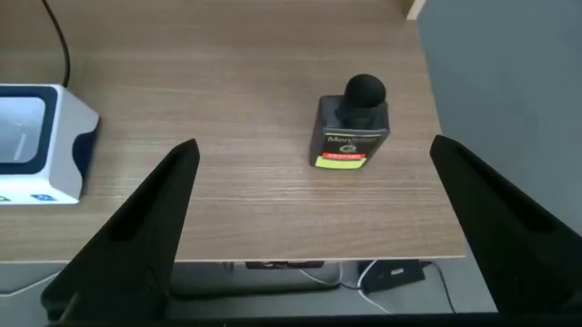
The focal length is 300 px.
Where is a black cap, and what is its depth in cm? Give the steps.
Location: (365, 94)
Opposite edges: (352, 127), (372, 76)
Apparent span = √((372 − 352)² + (127 − 76)²) = 55 px
Physical span ≈ 4.4 cm
Depth = focal length × physical span / apparent span = 300 × 4.4 / 55 = 24.0 cm
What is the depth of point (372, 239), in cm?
32.4
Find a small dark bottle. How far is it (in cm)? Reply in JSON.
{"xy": [352, 126], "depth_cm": 24.8}
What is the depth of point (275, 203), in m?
0.336
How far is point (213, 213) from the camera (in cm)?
32.8
